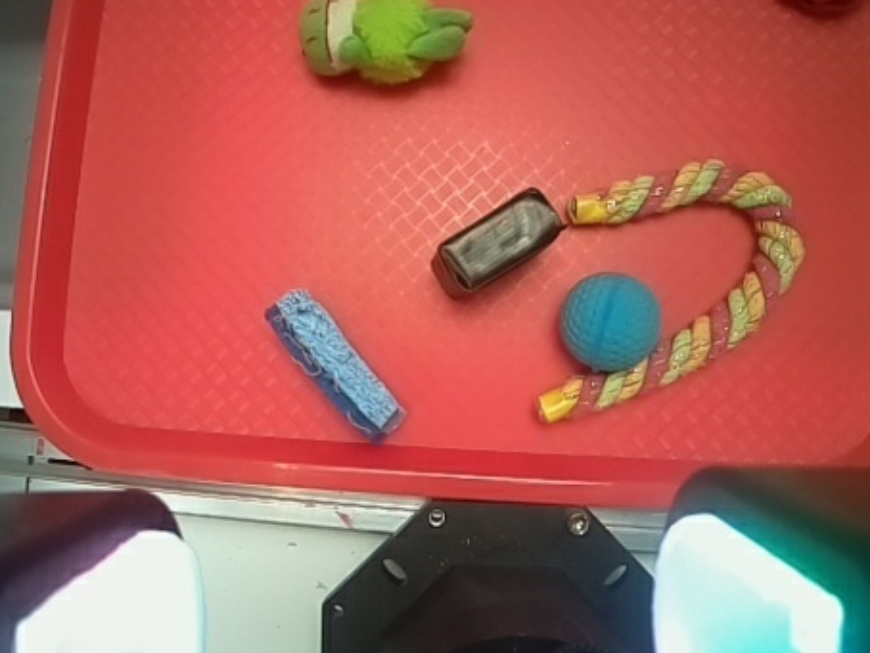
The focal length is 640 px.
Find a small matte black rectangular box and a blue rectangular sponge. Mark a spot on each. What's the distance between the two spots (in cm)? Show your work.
Small matte black rectangular box: at (499, 244), depth ≈ 24.5 cm
Blue rectangular sponge: at (336, 362), depth ≈ 26.0 cm
Offset across the image ≈ 8.0 cm
Depth offset = 26.0 - 24.5 = 1.5 cm
Straight-line distance = √(offset across the image² + depth offset²) = √(8.0² + 1.5²) = 8.1 cm
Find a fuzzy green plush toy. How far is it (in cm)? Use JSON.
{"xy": [384, 29], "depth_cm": 26.5}
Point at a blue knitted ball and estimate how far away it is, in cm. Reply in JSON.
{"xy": [610, 322], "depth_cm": 24.8}
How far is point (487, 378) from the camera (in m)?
0.282
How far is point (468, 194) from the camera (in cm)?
28.9
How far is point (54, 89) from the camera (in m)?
0.289
